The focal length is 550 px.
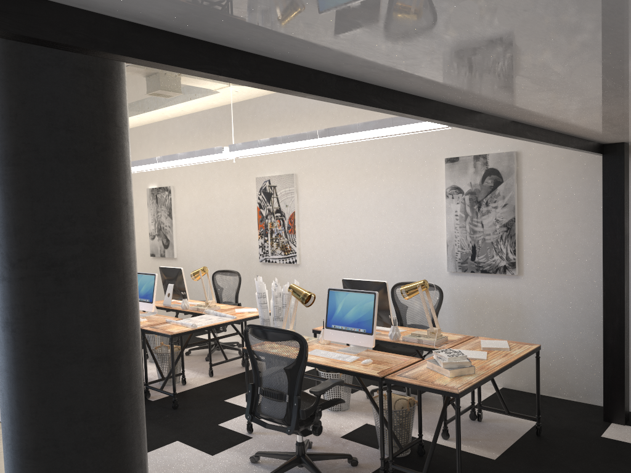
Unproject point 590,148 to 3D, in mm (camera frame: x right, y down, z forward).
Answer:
(2058, -722, 4097)

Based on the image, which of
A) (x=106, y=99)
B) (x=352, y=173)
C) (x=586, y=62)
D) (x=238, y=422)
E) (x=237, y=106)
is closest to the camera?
(x=586, y=62)

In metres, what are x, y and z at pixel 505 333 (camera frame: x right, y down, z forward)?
(1.88, 0.88, 5.42)

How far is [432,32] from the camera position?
1444 millimetres

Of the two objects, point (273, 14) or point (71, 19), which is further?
point (273, 14)

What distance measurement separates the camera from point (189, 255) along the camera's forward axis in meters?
8.82

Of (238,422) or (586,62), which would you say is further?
(238,422)

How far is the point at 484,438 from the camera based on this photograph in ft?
14.1

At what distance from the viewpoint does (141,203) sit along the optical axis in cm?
966

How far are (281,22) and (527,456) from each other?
3.71 m

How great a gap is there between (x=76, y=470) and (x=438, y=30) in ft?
6.24

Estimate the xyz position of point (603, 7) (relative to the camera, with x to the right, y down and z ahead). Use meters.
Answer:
(0.68, -0.57, 1.30)

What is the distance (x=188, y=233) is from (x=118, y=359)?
270 inches

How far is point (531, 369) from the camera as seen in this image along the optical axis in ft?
17.3

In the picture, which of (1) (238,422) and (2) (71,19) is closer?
(2) (71,19)

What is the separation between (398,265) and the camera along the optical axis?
244 inches

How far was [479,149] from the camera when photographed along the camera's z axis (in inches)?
215

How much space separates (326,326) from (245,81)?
303 cm

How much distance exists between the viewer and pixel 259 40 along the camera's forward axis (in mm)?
1454

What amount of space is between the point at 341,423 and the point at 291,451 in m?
0.66

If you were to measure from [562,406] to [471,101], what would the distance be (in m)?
3.57

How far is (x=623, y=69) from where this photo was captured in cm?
192

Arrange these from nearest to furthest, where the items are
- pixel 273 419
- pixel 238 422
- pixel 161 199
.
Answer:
pixel 273 419 < pixel 238 422 < pixel 161 199
